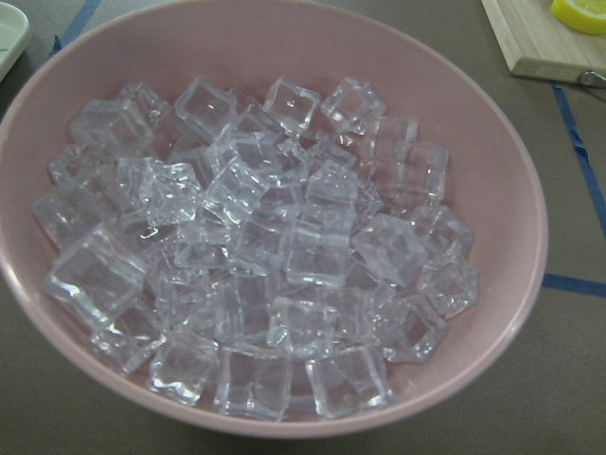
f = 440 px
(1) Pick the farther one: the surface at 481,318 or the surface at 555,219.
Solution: the surface at 555,219
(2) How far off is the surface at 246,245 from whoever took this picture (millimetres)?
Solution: approximately 180 millimetres
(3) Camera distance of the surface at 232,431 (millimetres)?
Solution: approximately 114 millimetres
